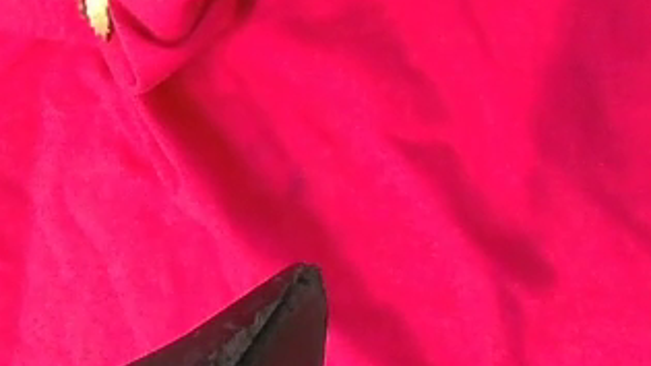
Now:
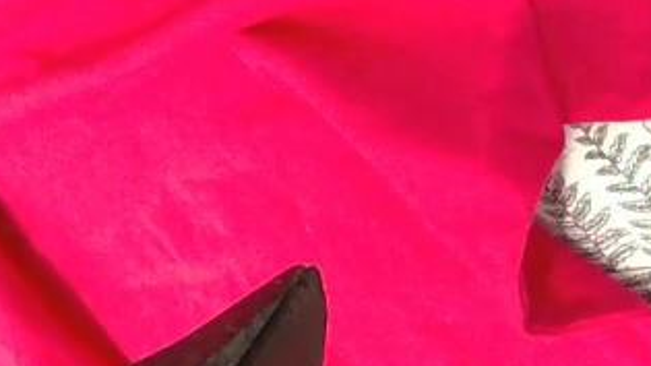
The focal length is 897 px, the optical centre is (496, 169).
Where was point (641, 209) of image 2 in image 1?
out of view
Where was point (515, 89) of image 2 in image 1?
out of view
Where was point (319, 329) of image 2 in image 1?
on the gripper
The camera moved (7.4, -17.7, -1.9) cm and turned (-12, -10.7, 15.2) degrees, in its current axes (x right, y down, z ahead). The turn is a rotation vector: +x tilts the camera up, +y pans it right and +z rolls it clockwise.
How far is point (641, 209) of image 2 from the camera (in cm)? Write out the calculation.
Match in image 1: out of view, so can't triangulate
Depth by eye ≈ 23.3 cm
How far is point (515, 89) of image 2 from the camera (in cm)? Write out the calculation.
Match in image 1: out of view, so can't triangulate
Depth by eye ≈ 22.1 cm
